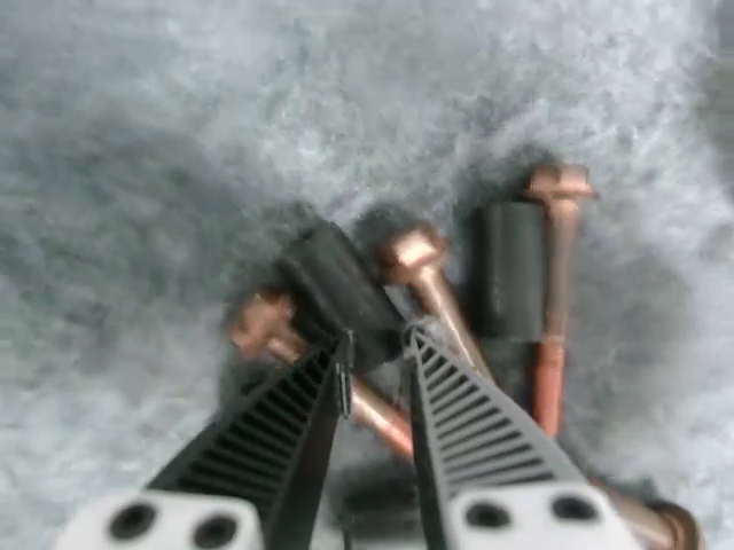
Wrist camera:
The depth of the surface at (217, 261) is 132 mm.
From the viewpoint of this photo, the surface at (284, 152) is 135 mm away.
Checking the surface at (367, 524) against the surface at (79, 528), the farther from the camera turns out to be the surface at (367, 524).
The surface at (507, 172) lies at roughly 149 mm from the camera.
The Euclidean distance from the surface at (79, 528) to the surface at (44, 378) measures 66 mm.
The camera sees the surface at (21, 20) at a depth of 121 mm.
